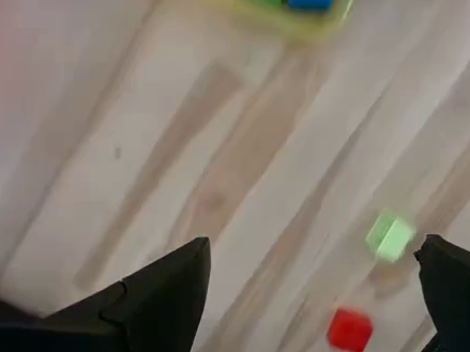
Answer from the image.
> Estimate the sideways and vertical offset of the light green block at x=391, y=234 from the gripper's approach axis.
right: 0.079 metres, down: 0.076 metres
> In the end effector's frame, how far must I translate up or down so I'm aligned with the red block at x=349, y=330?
down: 0.170 metres
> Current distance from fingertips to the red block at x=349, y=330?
0.235 metres
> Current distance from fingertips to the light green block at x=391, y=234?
0.192 metres
